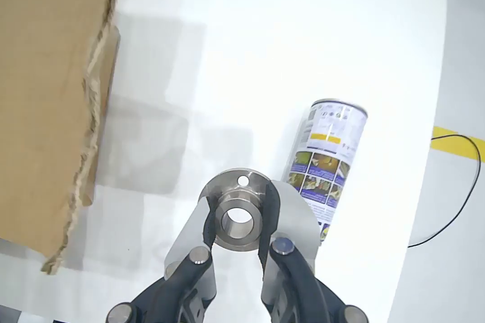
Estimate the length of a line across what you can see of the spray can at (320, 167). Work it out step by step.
Real size ~ 6.3 cm
Edge pixels: (293, 158), (347, 176)
Size in the image = sqrt((347 - 293)**2 + (176 - 158)**2) = 57 px
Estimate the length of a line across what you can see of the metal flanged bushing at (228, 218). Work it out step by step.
Real size ~ 4.9 cm
Edge pixels: (224, 248), (237, 168)
Size in the image = sqrt((237 - 224)**2 + (248 - 168)**2) = 81 px
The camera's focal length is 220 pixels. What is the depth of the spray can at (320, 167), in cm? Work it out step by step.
Distance from the camera = focal length * real size / size in the image = 220 * 6.3 / 57 = 24.3 cm
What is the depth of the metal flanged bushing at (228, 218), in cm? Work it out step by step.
Distance from the camera = focal length * real size / size in the image = 220 * 4.9 / 81 = 13.3 cm
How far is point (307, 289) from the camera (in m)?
0.070
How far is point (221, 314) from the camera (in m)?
0.301
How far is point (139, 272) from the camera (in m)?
0.294
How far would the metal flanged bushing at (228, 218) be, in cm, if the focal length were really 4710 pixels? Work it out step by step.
Distance from the camera = focal length * real size / size in the image = 4710 * 4.9 / 81 = 284.9 cm
